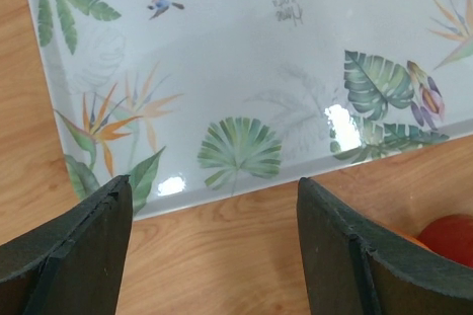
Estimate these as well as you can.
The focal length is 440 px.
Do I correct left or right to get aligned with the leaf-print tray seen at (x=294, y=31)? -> Right.
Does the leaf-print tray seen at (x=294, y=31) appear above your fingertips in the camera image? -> Yes.
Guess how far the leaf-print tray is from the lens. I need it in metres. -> Around 0.379 meters.
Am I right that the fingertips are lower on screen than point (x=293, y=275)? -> No.
